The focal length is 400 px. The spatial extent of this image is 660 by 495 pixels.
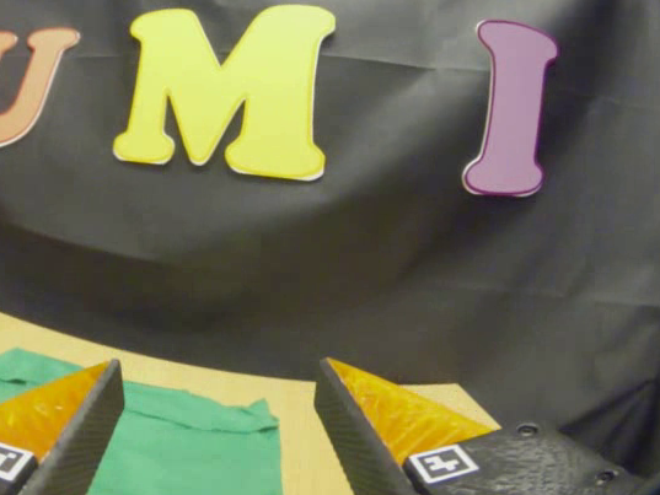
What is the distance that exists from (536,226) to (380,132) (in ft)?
1.026

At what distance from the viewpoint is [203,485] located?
32.2 cm

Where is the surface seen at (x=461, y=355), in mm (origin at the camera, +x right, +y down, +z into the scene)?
(242, 218, 645)

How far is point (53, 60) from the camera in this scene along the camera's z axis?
1.698 feet

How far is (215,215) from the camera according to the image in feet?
1.882

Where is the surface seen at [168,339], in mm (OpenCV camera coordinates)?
(-270, 192, 629)

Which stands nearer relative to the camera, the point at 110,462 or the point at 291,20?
the point at 110,462

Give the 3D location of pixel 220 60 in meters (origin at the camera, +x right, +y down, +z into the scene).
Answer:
(-0.161, -0.335, 0.535)

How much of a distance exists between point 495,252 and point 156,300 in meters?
0.565

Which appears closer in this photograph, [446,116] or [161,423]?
[161,423]

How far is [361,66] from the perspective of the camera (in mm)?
528

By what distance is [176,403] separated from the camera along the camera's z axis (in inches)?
18.28

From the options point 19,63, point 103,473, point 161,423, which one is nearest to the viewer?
point 103,473

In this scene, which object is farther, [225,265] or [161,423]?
[225,265]

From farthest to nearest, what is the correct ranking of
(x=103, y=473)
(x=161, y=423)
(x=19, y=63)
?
1. (x=19, y=63)
2. (x=161, y=423)
3. (x=103, y=473)

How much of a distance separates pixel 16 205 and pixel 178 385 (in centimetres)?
47.1

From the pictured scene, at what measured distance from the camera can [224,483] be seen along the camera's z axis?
33.5cm

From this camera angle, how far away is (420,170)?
558mm

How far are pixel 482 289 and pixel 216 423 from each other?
456 millimetres

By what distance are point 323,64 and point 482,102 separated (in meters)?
0.252

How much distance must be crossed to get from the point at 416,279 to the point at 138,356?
47.5 cm

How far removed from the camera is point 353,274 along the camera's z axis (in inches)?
23.99

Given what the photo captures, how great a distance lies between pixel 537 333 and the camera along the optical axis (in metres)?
0.600
